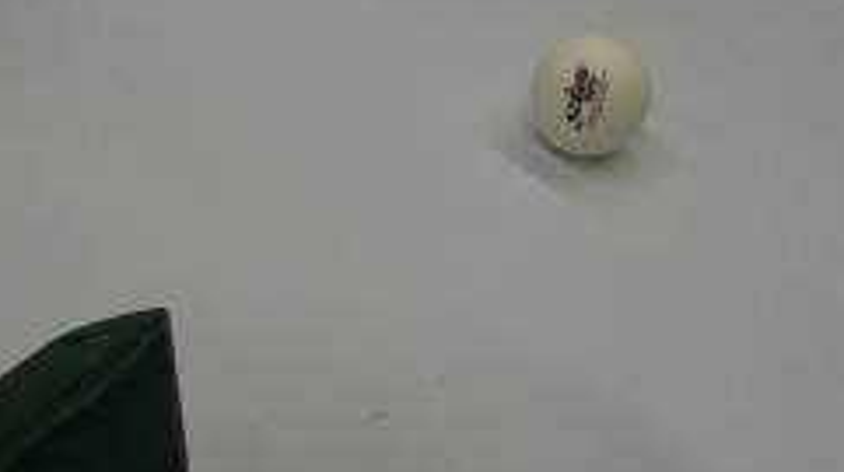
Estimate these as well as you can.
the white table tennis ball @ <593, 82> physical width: 3.7 centimeters
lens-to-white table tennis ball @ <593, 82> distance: 23.4 centimeters
